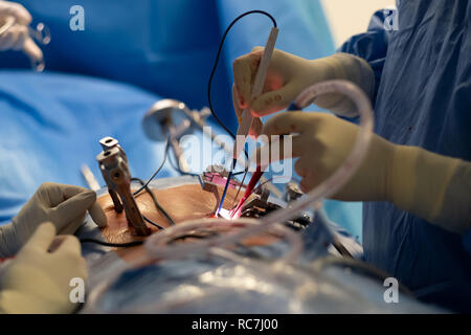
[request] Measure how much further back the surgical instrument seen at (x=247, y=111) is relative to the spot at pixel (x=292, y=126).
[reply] 8.6 centimetres
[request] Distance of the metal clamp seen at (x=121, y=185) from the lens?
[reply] 61.6 centimetres
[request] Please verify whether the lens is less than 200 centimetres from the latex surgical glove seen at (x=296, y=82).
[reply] yep
